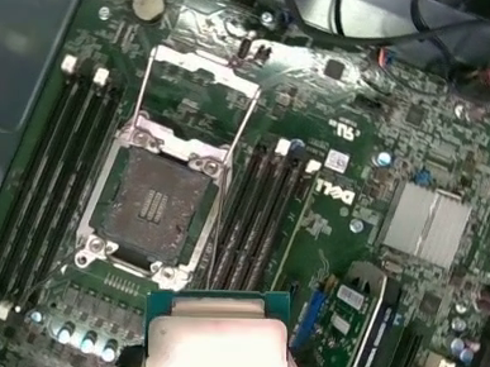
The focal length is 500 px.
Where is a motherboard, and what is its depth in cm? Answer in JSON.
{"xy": [205, 152], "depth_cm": 30.0}
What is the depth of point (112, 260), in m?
0.305
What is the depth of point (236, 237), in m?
0.305
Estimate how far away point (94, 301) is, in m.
0.300
